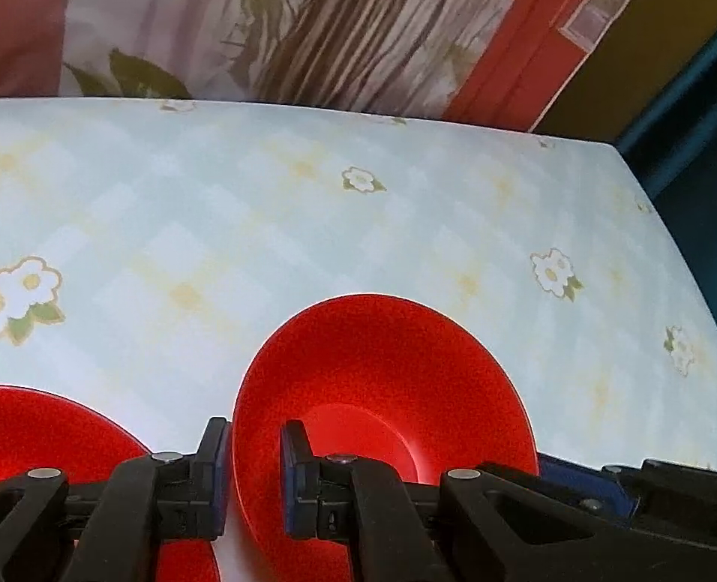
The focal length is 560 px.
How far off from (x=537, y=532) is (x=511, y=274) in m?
0.263

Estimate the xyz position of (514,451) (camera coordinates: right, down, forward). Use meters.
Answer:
(0.060, 0.059, 0.201)

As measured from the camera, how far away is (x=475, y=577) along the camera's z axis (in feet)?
0.248

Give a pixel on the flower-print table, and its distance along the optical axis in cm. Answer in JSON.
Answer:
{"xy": [190, 243], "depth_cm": 24.4}

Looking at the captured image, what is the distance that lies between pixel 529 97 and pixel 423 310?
1.055 feet

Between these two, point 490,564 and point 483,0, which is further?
point 483,0

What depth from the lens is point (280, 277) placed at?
256mm

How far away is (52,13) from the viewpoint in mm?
271

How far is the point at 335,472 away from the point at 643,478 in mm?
142

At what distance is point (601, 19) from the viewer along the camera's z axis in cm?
39.2

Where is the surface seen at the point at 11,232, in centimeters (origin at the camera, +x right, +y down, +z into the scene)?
(-14.6, -2.6, 20.5)

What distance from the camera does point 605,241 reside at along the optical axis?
16.16 inches

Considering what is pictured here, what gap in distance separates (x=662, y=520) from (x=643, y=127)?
586mm

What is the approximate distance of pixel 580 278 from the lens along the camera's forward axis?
1.203 ft

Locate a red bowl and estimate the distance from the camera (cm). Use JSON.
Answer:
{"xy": [385, 393], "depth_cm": 22.4}

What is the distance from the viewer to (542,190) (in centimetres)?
40.7

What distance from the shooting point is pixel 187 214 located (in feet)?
0.828

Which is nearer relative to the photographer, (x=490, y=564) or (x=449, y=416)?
(x=490, y=564)

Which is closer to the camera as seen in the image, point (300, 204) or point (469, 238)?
point (300, 204)
